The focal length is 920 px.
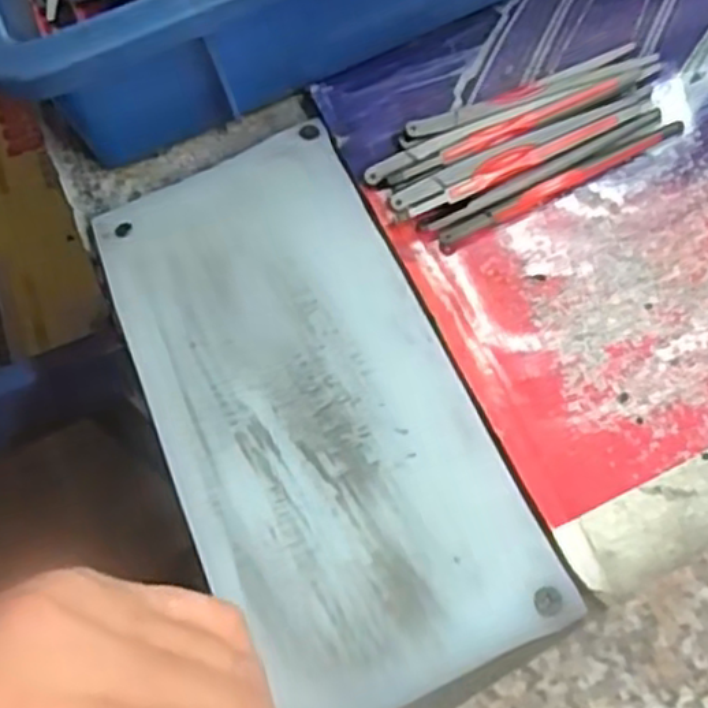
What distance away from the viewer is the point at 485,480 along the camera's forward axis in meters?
0.283

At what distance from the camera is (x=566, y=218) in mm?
325

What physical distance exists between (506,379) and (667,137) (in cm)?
11.6

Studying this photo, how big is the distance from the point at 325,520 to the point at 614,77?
0.198 metres

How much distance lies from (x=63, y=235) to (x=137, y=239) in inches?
10.18

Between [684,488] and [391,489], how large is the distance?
89 millimetres

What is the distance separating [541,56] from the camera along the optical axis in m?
0.354

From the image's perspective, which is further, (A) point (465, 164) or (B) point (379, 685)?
(A) point (465, 164)

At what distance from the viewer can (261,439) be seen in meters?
0.299

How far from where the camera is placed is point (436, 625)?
26.8 centimetres

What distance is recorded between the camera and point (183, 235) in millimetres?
334

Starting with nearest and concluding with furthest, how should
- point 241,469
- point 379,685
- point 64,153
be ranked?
point 379,685
point 241,469
point 64,153

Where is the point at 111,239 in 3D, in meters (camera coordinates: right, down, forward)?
(-0.087, -0.042, 0.340)

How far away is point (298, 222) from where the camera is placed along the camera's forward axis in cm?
33.1

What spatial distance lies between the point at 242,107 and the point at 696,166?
0.569 feet

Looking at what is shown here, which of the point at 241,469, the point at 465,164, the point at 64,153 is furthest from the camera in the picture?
the point at 64,153

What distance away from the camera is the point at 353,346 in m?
0.308

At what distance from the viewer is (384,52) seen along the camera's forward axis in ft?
1.199

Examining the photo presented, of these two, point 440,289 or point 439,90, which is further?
point 439,90

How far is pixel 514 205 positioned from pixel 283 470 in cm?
12.4

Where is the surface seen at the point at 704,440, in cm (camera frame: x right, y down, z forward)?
(11.0, 2.7, 28.4)

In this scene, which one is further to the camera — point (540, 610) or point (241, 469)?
point (241, 469)

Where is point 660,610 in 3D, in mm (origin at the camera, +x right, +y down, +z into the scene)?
(81, 67, 245)
